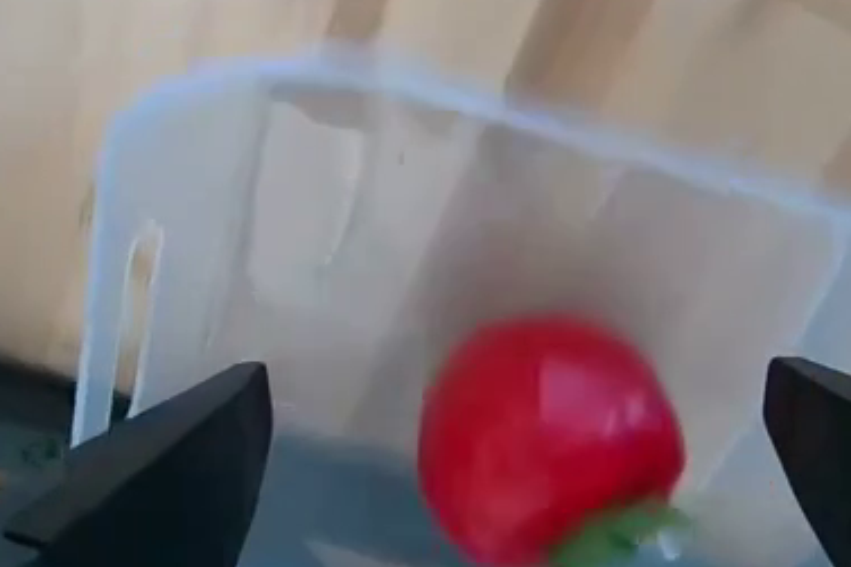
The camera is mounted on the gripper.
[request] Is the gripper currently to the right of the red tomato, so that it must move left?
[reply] No.
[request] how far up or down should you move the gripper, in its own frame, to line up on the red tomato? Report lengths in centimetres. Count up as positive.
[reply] -3.8
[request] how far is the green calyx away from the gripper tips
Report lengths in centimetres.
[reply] 7.5
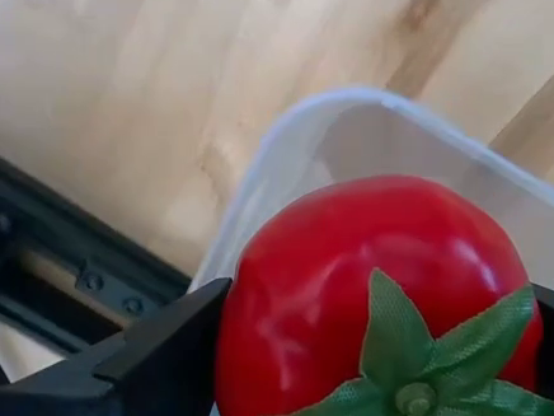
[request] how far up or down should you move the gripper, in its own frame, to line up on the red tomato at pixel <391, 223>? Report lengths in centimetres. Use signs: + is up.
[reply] +3.0
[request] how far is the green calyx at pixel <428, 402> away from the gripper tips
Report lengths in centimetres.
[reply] 4.4
